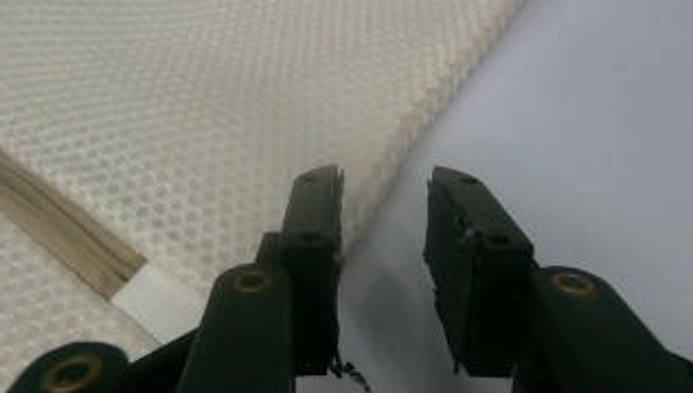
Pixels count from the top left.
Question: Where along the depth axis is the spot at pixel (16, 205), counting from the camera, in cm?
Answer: That's 12.5 centimetres.

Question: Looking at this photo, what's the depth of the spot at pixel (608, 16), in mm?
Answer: Close to 167 millimetres.

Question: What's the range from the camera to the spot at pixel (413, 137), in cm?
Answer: Around 13.9 centimetres.

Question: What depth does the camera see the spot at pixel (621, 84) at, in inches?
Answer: Close to 6.1 inches.

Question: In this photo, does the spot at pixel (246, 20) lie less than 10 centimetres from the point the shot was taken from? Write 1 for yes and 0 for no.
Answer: 0

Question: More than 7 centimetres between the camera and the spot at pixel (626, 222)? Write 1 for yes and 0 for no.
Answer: 1

